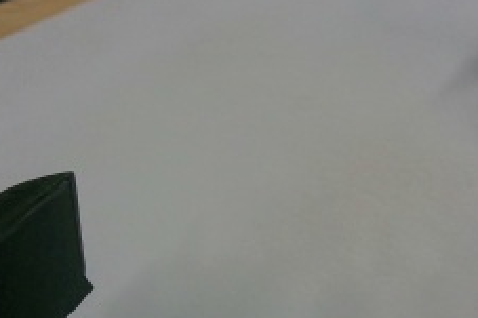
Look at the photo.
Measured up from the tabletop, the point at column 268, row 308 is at 0 millimeters.
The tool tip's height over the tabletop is 127 millimeters.
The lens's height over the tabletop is 215 millimeters.
